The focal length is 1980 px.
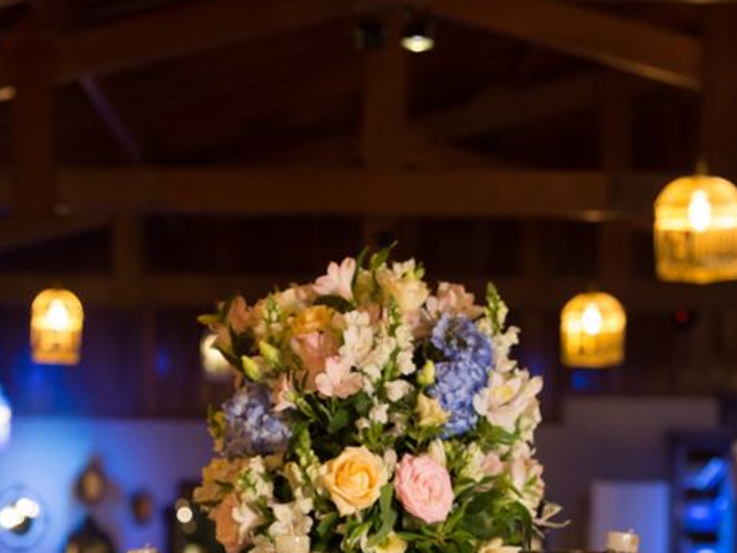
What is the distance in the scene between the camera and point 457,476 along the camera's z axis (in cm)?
275

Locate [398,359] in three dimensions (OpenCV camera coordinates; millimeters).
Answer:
(41, 115, 2743)

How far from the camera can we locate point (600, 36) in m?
10.0

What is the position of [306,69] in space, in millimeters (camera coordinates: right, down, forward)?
(-405, -1358, 12975)

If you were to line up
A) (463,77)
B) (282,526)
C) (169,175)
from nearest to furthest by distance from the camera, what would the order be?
(282,526), (169,175), (463,77)

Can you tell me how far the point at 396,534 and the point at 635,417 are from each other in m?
12.8

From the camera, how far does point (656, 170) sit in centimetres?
1553

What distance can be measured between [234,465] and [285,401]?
0.47 ft

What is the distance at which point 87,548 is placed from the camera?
49.8 ft

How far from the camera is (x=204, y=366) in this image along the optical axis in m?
15.5

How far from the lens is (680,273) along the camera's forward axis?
312 inches

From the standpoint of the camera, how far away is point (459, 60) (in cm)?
1340

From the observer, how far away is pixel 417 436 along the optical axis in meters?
2.74

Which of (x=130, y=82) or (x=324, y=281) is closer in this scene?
(x=324, y=281)

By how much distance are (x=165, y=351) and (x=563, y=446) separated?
10.4 ft

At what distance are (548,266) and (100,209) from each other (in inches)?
221

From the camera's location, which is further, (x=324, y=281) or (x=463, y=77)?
(x=463, y=77)

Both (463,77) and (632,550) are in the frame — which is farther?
(463,77)

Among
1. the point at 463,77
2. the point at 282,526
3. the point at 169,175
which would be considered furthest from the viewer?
the point at 463,77

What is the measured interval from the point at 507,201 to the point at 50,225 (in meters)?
3.51

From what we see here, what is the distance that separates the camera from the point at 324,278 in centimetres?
287

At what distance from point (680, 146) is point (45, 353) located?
6.50 m

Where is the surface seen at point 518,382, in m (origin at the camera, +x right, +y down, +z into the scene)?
(0.21, 0.15, 2.83)
